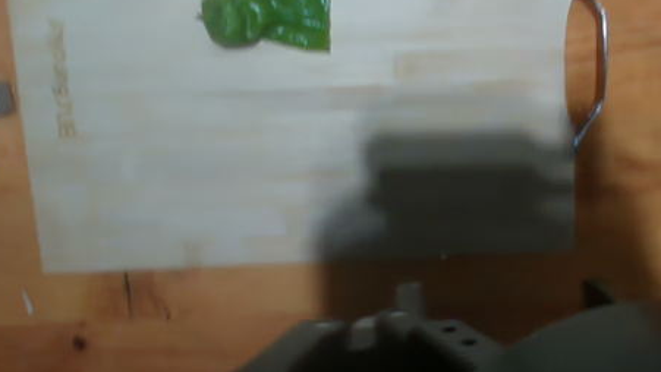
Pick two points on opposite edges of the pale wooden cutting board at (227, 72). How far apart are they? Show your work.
Real span ≈ 32.4 cm
Endpoints: (18, 72), (563, 72)
Span in pixels = 563 - 18 = 545 px
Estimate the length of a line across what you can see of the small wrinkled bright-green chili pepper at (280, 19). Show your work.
Real span ≈ 7.2 cm
Endpoints: (201, 19), (329, 19)
Span in pixels = 329 - 201 = 128 px
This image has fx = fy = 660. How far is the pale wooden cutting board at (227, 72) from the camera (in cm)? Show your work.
Distance = focal length * real span / span in pixels = 660 * 32.4 / 545 = 39.2 cm
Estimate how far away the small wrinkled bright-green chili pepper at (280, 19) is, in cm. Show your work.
Distance = focal length * real span / span in pixels = 660 * 7.2 / 128 = 37.1 cm
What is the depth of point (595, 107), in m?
0.42
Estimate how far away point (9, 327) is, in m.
0.44
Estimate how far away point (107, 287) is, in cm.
43.3
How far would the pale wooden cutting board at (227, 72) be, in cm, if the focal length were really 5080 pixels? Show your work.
Distance = focal length * real span / span in pixels = 5080 * 32.4 / 545 = 302.0 cm
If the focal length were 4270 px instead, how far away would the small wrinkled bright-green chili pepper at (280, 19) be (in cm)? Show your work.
Distance = focal length * real span / span in pixels = 4270 * 7.2 / 128 = 240.2 cm
